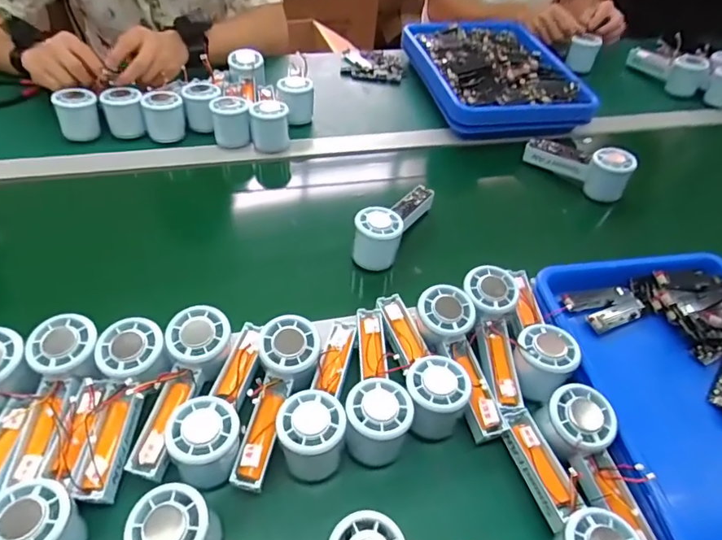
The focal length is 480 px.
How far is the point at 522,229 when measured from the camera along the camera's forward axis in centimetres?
82.2

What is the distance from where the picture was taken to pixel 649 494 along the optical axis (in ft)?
1.304

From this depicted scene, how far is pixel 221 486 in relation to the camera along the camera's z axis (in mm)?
402

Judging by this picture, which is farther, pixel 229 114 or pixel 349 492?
pixel 229 114

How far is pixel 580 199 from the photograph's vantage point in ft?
2.402

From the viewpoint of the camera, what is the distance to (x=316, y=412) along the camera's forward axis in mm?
399

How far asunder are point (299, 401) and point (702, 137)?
1034 mm

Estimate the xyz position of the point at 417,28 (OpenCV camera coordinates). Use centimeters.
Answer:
(10.7, -46.3, 91.5)

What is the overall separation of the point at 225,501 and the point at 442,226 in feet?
2.156

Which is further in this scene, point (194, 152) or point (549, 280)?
point (194, 152)

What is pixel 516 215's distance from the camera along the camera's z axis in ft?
2.682

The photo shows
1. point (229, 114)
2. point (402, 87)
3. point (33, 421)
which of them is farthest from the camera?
point (402, 87)

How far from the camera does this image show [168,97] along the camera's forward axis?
70.3cm

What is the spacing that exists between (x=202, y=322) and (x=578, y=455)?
35.7 centimetres

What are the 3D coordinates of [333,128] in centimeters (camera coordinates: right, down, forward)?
(-4.7, -23.9, 80.7)

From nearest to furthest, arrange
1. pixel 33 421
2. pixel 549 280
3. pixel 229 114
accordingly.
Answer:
pixel 33 421 → pixel 549 280 → pixel 229 114

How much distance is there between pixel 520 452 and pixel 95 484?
357 mm

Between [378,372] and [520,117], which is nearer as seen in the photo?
[378,372]

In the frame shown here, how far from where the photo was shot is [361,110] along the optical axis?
0.818 m

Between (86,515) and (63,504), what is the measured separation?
0.047m

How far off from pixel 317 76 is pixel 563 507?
0.795 m

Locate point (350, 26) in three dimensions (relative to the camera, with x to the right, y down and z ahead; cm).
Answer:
(-5.6, -126.2, 247.2)

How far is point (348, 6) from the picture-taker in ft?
8.010
